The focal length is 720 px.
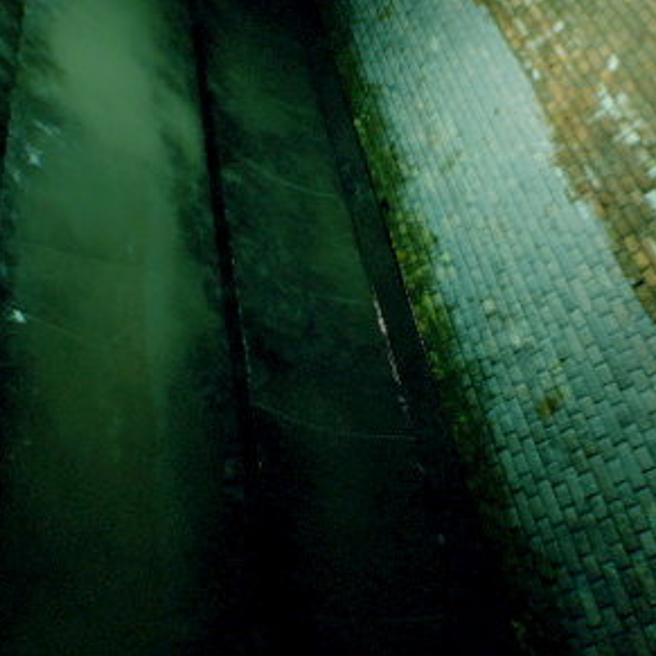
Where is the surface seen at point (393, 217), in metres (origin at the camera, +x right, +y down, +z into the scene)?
(0.60, -0.98, 6.43)

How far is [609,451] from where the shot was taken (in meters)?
4.37

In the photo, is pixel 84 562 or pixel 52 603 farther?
pixel 84 562

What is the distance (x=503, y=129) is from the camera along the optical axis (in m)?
6.02

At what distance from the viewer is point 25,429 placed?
314 cm

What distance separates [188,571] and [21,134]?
8.28 ft

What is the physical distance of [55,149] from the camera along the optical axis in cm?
430

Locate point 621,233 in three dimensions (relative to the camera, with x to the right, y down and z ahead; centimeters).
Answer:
(207, -66, 492)

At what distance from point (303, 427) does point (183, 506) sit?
3.83ft

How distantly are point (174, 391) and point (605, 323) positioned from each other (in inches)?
111

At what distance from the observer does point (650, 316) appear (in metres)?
4.55

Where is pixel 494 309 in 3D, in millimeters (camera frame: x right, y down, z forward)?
(1270, -132, 5346)

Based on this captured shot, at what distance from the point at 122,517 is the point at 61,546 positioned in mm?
357

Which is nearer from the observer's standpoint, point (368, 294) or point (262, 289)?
point (262, 289)

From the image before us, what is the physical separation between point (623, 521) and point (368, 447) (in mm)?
1695

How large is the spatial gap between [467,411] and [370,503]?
104cm

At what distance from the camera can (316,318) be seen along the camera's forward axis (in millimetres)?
5464

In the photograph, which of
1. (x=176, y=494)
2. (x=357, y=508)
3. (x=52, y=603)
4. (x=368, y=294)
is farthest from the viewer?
(x=368, y=294)

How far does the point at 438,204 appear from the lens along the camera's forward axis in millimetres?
6156

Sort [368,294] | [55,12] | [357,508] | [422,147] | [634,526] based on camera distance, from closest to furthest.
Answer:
1. [634,526]
2. [357,508]
3. [55,12]
4. [368,294]
5. [422,147]

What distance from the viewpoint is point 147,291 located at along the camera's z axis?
4322 millimetres

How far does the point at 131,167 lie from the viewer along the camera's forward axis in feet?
16.0

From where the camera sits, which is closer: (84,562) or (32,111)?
(84,562)
